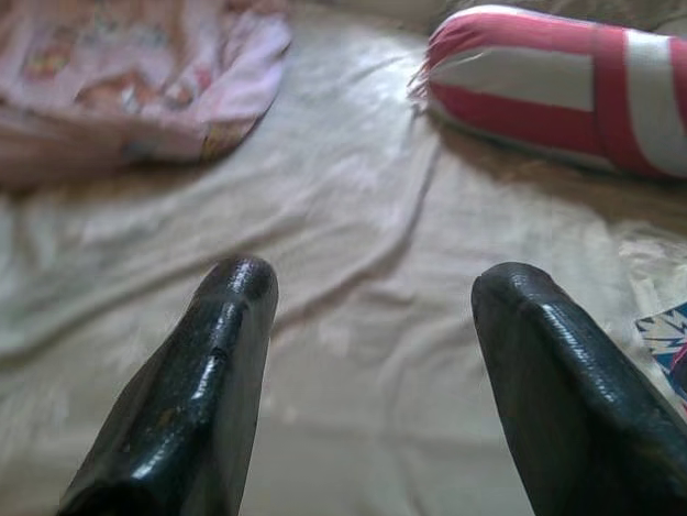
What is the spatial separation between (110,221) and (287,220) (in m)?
0.19

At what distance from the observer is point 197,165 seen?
1.909 feet

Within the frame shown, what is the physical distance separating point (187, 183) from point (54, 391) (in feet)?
0.96

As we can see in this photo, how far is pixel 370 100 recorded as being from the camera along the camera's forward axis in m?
0.83

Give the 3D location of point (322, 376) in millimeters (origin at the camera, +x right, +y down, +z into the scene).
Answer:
(-18, 100, 374)

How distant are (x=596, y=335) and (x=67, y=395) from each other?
0.37 metres

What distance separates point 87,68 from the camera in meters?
0.71

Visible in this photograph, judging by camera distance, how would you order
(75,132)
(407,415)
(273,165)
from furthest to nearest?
(273,165) > (75,132) > (407,415)

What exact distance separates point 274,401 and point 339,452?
6.4cm

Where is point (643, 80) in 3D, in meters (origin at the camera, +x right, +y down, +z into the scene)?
(0.428, -0.253, 0.630)

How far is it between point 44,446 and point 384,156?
53.9cm

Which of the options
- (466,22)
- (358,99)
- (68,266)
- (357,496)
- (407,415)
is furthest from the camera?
(358,99)

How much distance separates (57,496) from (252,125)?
1.696ft

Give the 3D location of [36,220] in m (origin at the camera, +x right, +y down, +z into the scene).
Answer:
(-0.319, -0.039, 0.458)

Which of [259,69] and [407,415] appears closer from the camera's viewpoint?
[407,415]

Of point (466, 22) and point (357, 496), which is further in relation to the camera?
point (466, 22)

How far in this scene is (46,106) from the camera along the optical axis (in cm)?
49.7

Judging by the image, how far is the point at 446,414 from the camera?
363 mm

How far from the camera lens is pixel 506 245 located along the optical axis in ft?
1.81

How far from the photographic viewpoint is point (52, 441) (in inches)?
12.00

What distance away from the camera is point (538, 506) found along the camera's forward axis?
75 millimetres

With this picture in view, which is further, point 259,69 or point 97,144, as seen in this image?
point 259,69

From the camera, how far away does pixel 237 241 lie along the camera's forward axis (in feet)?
1.59
